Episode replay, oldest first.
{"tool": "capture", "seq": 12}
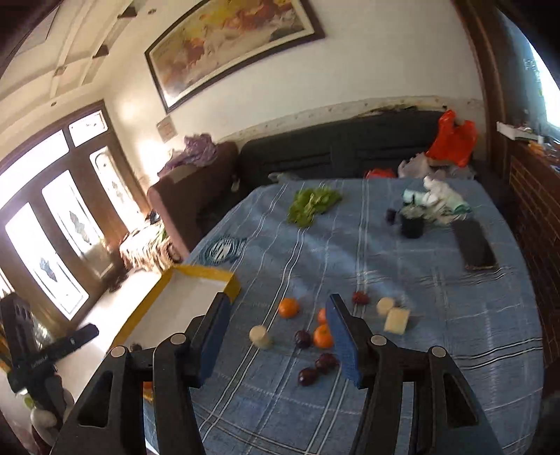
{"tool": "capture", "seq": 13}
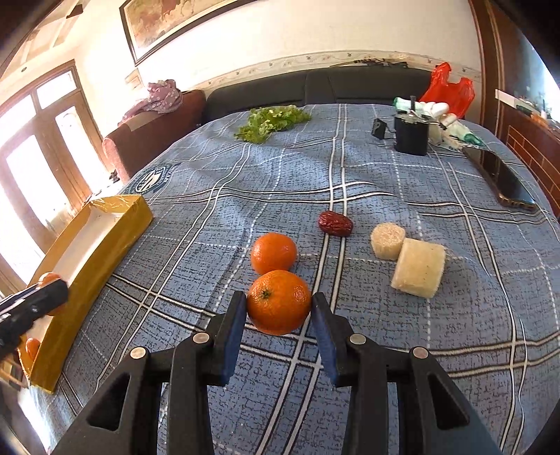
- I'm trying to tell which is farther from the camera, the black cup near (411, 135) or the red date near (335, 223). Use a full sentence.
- For the black cup near (411, 135) versus the red date near (335, 223), the deeper object is the black cup.
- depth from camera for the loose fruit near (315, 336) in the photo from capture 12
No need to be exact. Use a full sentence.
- The distance between the camera and the loose fruit near (315, 336) in the photo from capture 12 comes out to 0.3 m.
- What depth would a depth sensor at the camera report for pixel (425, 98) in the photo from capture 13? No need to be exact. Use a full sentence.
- The camera is separated from pixel (425, 98) in the photo from capture 13 by 0.7 m.
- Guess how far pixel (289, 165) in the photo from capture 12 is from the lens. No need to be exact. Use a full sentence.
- The estimated depth of pixel (289, 165) in the photo from capture 12 from the camera is 1.6 m.
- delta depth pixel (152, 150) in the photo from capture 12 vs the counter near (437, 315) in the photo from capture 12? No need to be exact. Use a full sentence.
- The depth offset of pixel (152, 150) in the photo from capture 12 relative to the counter near (437, 315) in the photo from capture 12 is 2.2 m.
